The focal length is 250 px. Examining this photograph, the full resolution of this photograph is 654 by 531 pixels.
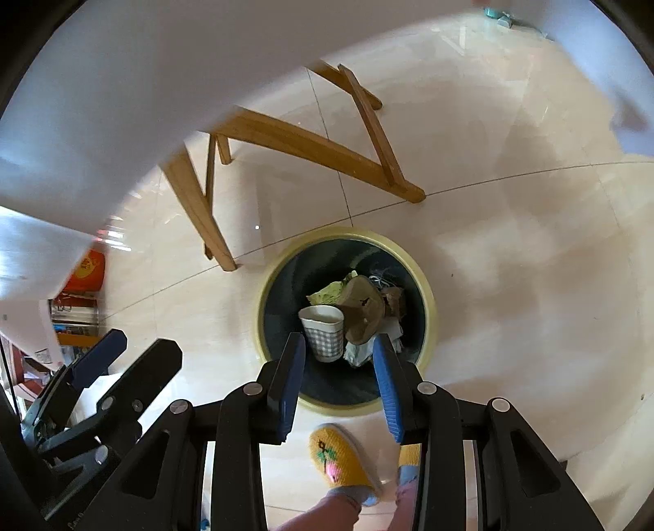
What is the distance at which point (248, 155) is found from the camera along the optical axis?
2.564 ft

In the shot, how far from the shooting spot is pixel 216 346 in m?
0.712

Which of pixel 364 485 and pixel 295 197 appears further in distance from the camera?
pixel 295 197

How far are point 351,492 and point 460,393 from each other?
349 mm

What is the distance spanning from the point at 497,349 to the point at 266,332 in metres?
0.526

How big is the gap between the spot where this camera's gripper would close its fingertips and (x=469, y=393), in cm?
55.1

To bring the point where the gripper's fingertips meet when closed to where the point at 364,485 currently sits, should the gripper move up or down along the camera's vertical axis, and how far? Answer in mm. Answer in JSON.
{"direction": "down", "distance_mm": 451}

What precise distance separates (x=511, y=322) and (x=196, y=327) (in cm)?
94.1

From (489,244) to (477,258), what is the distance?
0.054 metres

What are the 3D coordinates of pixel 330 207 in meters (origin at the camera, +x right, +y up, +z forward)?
(-0.019, 0.194, 0.668)

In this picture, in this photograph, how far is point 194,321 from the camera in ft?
2.464

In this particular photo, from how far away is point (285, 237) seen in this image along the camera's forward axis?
690mm

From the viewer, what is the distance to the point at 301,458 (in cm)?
57.9

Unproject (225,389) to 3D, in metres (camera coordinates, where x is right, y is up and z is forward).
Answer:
(-0.356, -0.352, 0.686)

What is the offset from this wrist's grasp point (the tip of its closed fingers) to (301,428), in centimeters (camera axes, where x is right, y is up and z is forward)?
(-9.8, -37.3, 46.5)

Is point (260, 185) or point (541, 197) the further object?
point (260, 185)

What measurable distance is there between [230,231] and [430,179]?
0.620m

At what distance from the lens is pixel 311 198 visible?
0.687m

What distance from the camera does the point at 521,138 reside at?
552 mm

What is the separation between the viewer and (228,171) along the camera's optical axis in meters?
0.793

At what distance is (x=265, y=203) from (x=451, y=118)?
0.649m

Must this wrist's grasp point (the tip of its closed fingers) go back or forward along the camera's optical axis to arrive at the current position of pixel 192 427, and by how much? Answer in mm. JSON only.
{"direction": "back", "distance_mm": 64}

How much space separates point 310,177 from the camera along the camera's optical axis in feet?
2.296

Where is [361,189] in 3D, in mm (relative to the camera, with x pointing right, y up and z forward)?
(66, 242, 653)

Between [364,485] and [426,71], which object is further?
[426,71]
